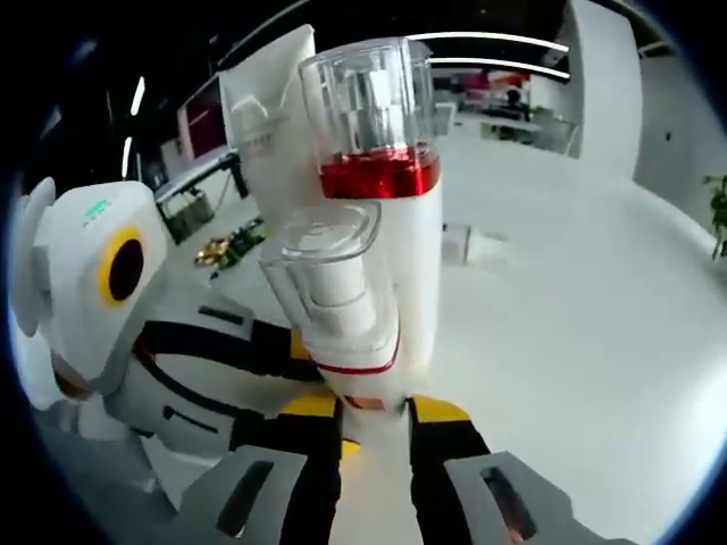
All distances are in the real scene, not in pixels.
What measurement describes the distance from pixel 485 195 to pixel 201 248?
1.634ft

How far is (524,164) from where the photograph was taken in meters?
0.48

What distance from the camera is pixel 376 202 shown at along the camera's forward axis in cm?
6.7

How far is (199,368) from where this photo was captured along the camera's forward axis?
0.539 feet

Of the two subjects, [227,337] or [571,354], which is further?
[571,354]

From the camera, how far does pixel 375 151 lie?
6.4 centimetres

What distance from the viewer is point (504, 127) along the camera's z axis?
65.36 inches

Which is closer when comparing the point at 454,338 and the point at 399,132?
the point at 399,132

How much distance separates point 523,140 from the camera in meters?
1.62

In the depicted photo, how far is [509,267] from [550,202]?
0.22 metres

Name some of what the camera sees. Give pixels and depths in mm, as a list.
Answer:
- tall red-banded bottle [381, 215]: 68 mm
- smooth white tabletop [568, 295]: 169 mm
- small pump bottle [340, 308]: 62 mm
- white tube [411, 273]: 83 mm

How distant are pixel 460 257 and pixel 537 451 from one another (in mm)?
178

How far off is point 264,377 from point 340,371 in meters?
0.11

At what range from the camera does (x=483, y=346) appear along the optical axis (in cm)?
15.3

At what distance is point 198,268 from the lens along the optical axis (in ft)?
0.98

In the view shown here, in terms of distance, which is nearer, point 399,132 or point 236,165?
point 399,132

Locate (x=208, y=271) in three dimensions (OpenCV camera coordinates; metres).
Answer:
(-0.243, -0.017, 0.283)

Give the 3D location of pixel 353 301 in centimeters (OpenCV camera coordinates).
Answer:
(-0.6, 0.5, 6.2)
